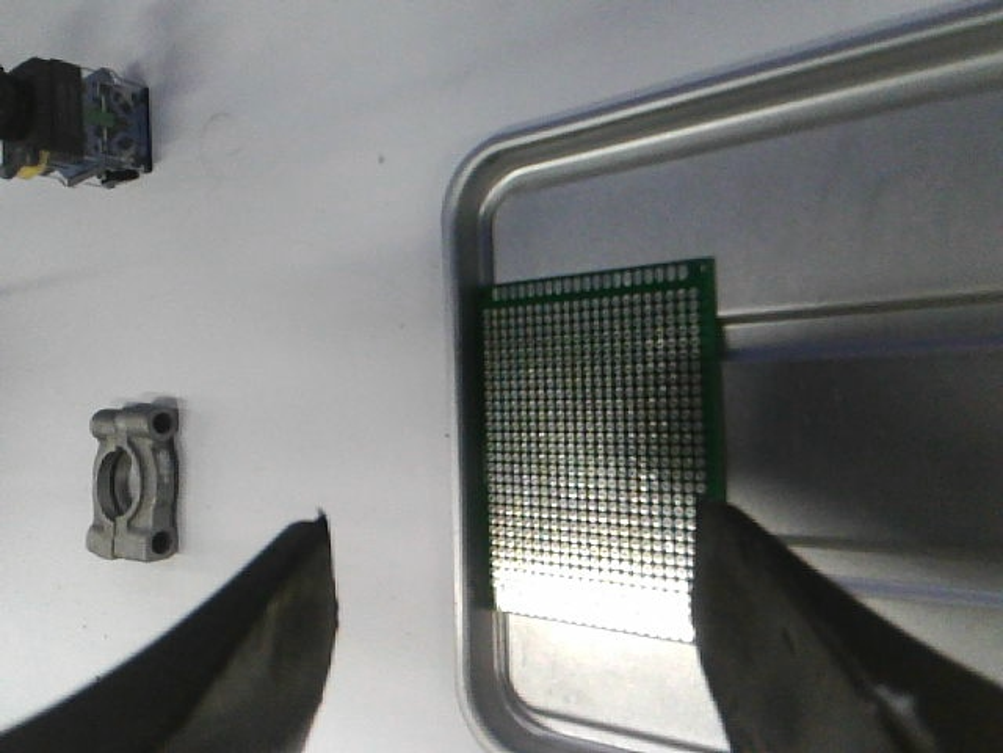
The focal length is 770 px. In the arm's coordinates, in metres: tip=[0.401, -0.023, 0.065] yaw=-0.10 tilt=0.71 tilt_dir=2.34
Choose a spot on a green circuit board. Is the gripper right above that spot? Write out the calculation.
Green circuit board: at (601, 447)
Where the gripper would land: (664, 522)
Error right in the picture ≈ -0.014 m
Error up in the picture ≈ 0.016 m
Picture right, in the arm's axes = (cos(yaw), sin(yaw)) = (cos(-0.10), sin(-0.10)) = (0.995, -0.100)
Picture up, in the arm's axes = (-sin(yaw), cos(yaw)) = (0.100, 0.995)
Move = error right · picture right + error up · picture up = -0.014 · (0.995, -0.100) + 0.016 · (0.100, 0.995) = (-0.012, 0.017) m
New position = tip + move = (0.401, -0.023) + (-0.012, 0.017) = (0.389, -0.006) m
Distance to move = √((-0.012)² + 0.017²) = 0.021 m
Lined up (within 0.02 m)? 0.021 ≥ 0.02, so no
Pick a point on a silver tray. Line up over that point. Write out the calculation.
Silver tray: at (472, 203)
Where the gripper would land: (664, 522)
Error right in the picture ≈ -0.045 m
Error up in the picture ≈ 0.076 m
Picture right, in the arm's axes = (cos(yaw), sin(yaw)) = (cos(-0.10), sin(-0.10)) = (0.995, -0.100)
Picture up, in the arm's axes = (-sin(yaw), cos(yaw)) = (0.100, 0.995)
Move = error right · picture right + error up · picture up = -0.045 · (0.995, -0.100) + 0.076 · (0.100, 0.995) = (-0.037, 0.080) m
New position = tip + move = (0.401, -0.023) + (-0.037, 0.080) = (0.364, 0.057) m
Distance to move = √((-0.037)² + 0.080²) = 0.088 m
Lined up before moving (within 0.02 m)? 0.088 ≥ 0.02, so no
